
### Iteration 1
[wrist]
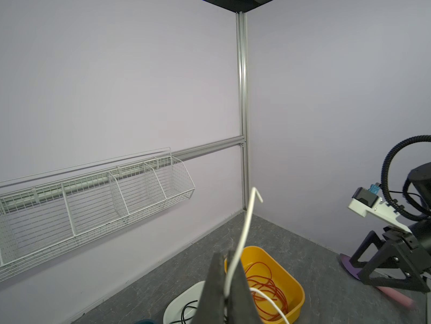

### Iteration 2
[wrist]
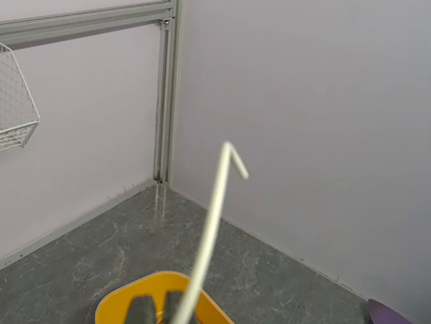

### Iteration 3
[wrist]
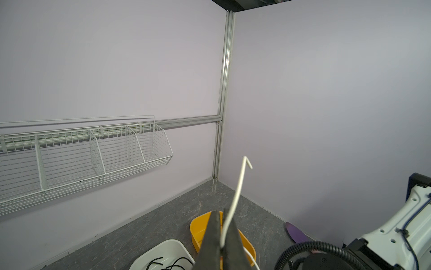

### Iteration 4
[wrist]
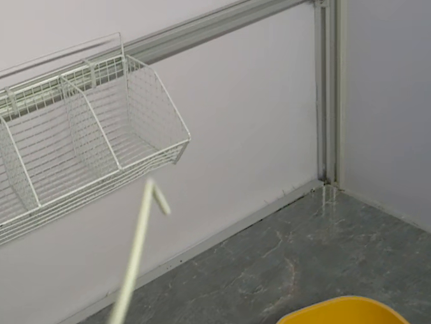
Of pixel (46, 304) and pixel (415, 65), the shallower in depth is pixel (46, 304).
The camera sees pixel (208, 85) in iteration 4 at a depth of 80.1 centimeters.
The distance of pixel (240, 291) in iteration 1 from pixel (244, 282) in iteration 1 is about 0.6 centimeters.
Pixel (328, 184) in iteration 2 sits 86.4 centimeters from the camera.
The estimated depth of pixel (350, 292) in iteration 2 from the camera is 82.7 centimeters.
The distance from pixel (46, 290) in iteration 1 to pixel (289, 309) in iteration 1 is 70.1 centimeters.
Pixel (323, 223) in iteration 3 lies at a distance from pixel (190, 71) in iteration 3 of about 90.2 centimeters.
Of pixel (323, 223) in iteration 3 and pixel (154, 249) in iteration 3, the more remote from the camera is pixel (323, 223) in iteration 3.
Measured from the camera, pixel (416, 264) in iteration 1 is 25.2 centimeters away.
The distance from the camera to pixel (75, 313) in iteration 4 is 74.2 centimeters.
